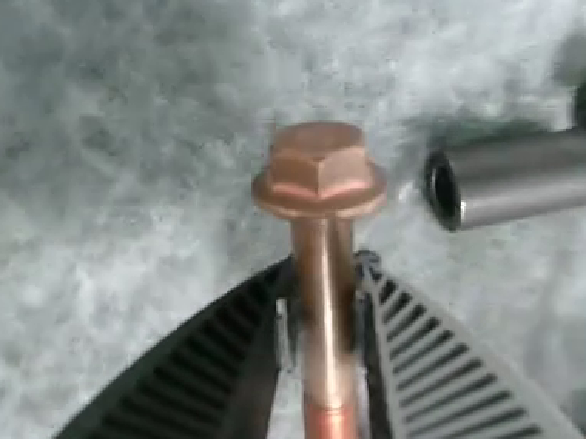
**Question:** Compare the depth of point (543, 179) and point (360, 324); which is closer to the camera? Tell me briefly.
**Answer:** It looks like point (360, 324) is nearer.

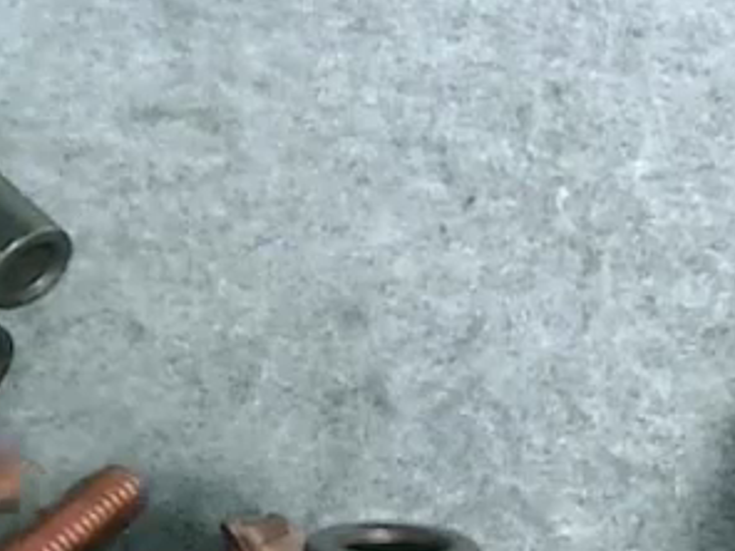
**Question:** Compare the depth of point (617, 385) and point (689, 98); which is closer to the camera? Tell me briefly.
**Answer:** It looks like point (617, 385) is nearer.

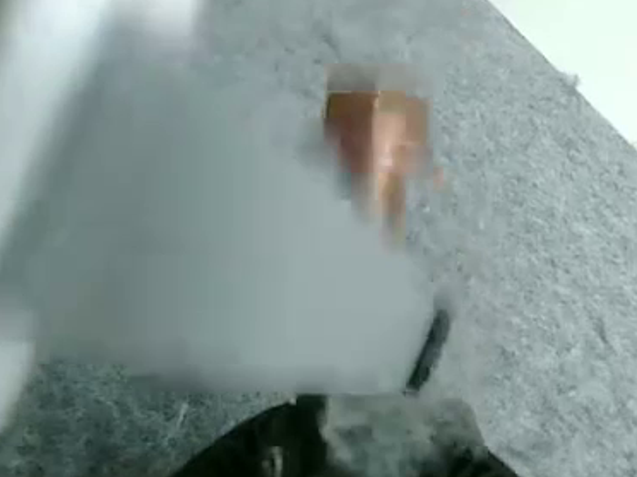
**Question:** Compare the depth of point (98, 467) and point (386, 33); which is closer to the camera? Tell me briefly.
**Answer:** It looks like point (98, 467) is nearer.

